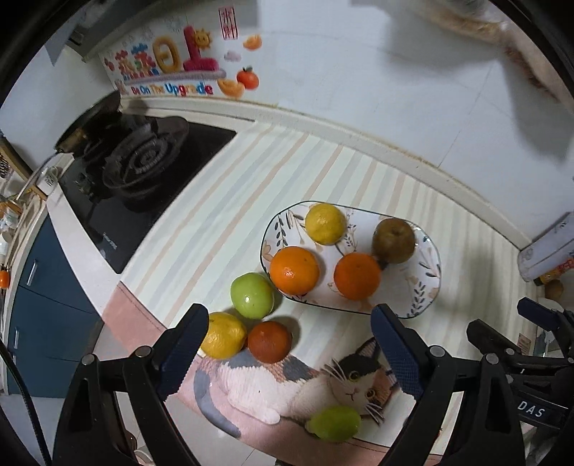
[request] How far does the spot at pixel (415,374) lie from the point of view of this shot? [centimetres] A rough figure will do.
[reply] 6 centimetres.
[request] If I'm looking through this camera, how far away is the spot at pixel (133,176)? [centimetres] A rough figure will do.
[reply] 39 centimetres.
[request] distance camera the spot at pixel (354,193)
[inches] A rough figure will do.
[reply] 15 inches.
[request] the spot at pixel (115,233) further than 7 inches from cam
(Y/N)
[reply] Y.
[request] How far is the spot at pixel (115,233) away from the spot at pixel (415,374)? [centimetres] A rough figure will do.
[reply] 50 centimetres.
